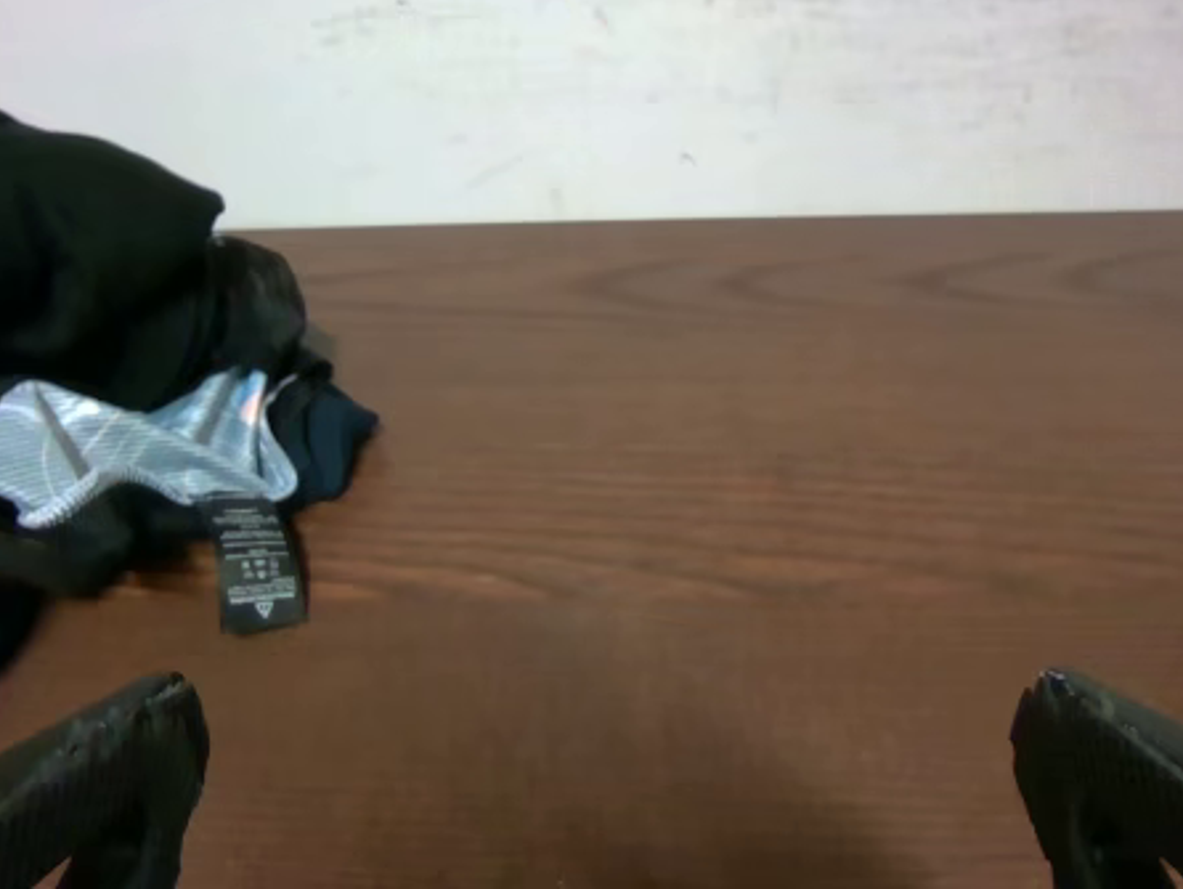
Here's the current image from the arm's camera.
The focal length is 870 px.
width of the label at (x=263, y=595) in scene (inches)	1.0
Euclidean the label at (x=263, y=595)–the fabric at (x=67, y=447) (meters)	0.080
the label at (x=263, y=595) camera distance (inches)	11.8
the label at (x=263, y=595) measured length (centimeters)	4.8
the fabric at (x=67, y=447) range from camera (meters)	0.279
